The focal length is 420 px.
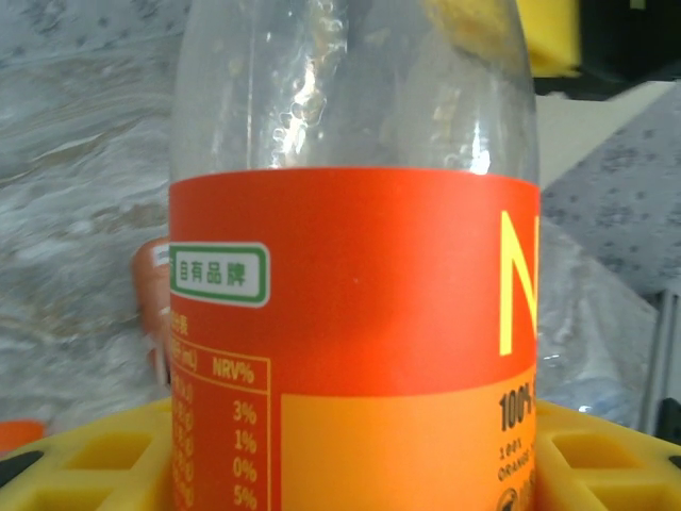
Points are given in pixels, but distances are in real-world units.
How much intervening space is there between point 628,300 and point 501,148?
0.63m

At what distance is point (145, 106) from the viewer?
0.44m

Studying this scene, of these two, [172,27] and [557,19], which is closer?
[557,19]

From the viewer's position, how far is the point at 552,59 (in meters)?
0.14

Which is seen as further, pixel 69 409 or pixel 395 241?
pixel 69 409

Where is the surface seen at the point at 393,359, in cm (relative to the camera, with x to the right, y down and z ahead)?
(0.5, 1.1, 4.5)

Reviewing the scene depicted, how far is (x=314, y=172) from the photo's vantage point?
0.04 meters

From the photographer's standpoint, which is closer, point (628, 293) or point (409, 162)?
point (409, 162)

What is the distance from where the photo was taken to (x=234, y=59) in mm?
57

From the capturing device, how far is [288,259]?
46 mm

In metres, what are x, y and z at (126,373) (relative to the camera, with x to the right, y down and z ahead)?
(-0.153, 0.082, 0.289)

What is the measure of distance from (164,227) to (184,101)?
1.093 ft

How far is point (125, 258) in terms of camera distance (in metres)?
0.34

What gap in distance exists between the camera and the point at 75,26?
1.451 feet

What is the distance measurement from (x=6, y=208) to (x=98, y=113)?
13.6cm

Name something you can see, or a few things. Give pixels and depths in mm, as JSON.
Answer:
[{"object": "orange label", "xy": [351, 320], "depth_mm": 45}]

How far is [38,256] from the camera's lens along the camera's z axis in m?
0.31

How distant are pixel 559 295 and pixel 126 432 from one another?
21.35 inches
